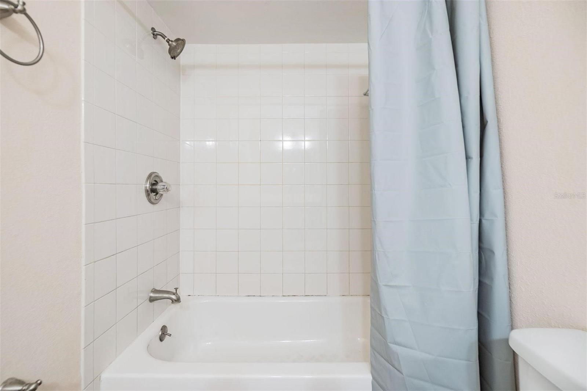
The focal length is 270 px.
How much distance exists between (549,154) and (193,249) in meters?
1.70

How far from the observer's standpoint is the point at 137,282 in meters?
1.22

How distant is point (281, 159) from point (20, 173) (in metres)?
1.20

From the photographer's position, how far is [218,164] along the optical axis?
67.6 inches

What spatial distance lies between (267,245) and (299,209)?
1.01ft

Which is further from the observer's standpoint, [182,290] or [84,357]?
[182,290]

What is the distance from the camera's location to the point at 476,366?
2.40 feet

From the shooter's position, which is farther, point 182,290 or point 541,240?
point 182,290

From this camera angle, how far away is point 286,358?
5.05 ft

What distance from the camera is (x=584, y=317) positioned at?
557mm

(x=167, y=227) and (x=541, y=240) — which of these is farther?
(x=167, y=227)

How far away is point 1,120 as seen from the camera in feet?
2.15

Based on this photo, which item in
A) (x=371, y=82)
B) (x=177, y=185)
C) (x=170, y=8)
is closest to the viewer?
(x=371, y=82)

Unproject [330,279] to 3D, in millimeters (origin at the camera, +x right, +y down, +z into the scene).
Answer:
(234, 531, 1714)

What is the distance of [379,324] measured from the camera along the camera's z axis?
0.83 m

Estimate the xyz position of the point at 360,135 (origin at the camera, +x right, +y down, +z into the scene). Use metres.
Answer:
(0.42, -0.38, 1.70)

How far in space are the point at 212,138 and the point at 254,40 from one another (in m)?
0.66

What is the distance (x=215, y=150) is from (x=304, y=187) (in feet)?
2.00

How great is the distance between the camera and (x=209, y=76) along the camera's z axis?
1.72m

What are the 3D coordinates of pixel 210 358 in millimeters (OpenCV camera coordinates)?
(-472, 929, 1544)

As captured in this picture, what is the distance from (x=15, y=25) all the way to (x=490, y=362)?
60.9 inches

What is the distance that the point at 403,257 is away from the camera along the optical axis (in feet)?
2.59

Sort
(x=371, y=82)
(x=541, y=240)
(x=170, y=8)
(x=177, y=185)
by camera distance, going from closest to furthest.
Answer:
(x=541, y=240), (x=371, y=82), (x=170, y=8), (x=177, y=185)
